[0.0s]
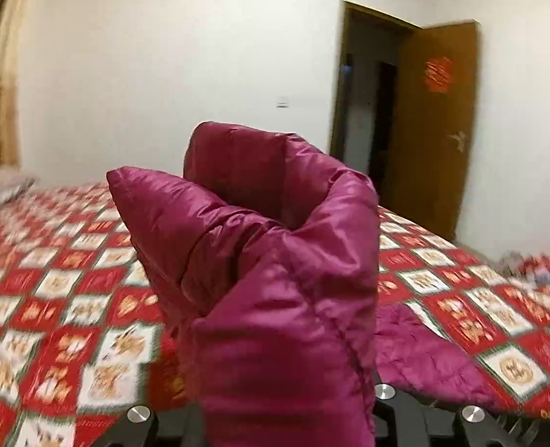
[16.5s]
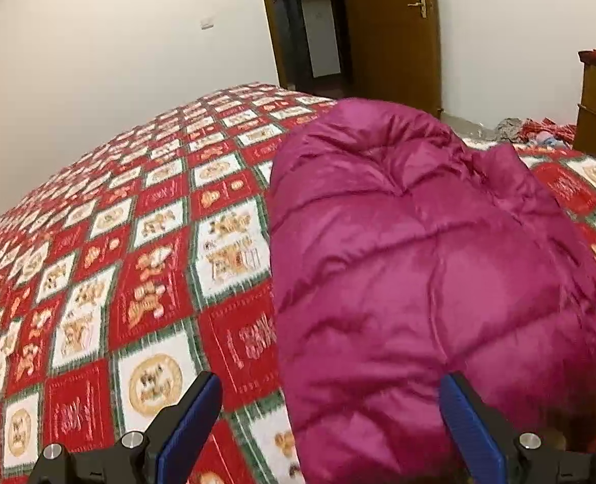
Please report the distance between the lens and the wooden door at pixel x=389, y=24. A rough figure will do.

Somewhere near 7 feet.

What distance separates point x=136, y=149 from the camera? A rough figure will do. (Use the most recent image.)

It's 2 feet away.

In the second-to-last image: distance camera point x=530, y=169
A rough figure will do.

About 5 feet from the camera.

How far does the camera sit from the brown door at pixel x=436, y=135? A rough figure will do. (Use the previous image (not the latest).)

About 7 feet from the camera.

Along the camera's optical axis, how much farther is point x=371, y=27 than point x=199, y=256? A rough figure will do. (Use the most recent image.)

It's 7 feet deeper.

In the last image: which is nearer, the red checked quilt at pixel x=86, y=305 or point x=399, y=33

The red checked quilt at pixel x=86, y=305 sits closer.

